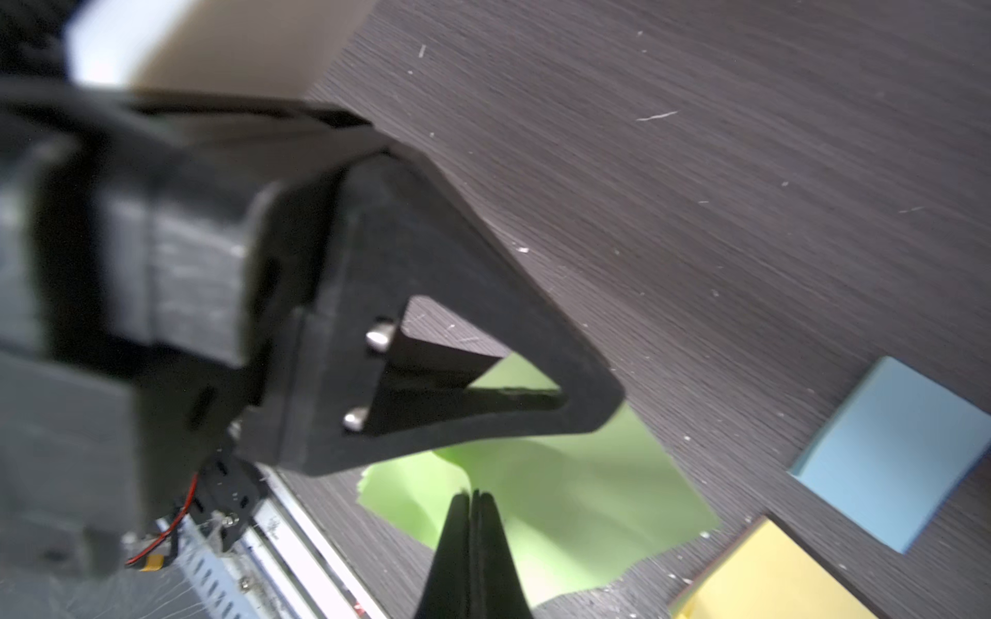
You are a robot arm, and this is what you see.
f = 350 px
Relative to the yellow paper page at pixel (769, 583), which way, left or right in the camera view, is the gripper's sideways misalignment? Return JSON.
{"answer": "left"}
Relative to the yellow paper page at pixel (769, 583), does the gripper go away from or toward it when sliding slightly left in the camera's view? Return JSON.
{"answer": "away from"}
Suppose a haze effect is added that grows stronger toward the bottom of the picture; which of the yellow paper page at pixel (769, 583) or the blue page at pixel (889, 437) looks hazier? Return JSON.
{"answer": "the yellow paper page"}
